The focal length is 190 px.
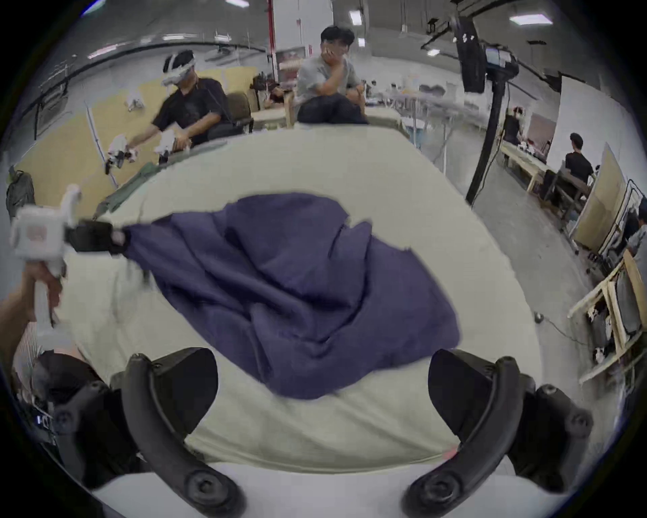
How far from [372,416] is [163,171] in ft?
3.868

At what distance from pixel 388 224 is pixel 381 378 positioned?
228 millimetres

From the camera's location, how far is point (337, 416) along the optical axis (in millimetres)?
143

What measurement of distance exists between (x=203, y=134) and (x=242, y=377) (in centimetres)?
135.4

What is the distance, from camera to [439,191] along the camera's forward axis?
0.370m

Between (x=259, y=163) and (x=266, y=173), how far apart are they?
0.093m

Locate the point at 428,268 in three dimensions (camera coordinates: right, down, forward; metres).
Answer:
(0.143, 0.012, 0.238)

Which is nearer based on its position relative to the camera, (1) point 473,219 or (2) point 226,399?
(2) point 226,399

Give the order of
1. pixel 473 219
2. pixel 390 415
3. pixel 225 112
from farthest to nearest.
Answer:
pixel 225 112 → pixel 473 219 → pixel 390 415

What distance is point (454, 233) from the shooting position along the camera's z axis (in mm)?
282

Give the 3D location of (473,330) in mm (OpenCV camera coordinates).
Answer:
(186, 88, 180)

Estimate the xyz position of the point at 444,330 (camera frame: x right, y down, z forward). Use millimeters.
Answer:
(140, 82, 184)

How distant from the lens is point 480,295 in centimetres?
20.7

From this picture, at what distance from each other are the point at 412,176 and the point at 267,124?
173.5 centimetres

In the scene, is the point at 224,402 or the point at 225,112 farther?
the point at 225,112

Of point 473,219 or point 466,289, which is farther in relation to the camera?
point 473,219

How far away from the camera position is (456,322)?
0.615 ft

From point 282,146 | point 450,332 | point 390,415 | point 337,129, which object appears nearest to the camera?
point 390,415

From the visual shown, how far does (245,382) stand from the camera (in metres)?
0.166

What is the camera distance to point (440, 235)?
11.07 inches

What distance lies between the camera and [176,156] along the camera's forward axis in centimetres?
76.3

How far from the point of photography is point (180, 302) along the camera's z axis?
21.4cm

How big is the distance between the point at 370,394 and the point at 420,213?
301mm
